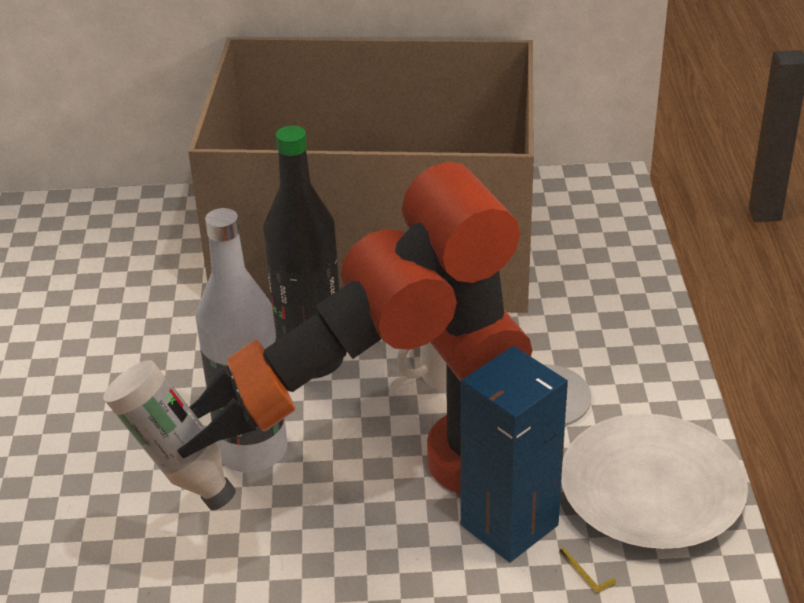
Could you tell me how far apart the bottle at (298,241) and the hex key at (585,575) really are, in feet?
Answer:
1.5 feet
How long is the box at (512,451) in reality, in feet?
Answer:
0.7 feet
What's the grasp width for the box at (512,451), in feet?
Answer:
0.3 feet
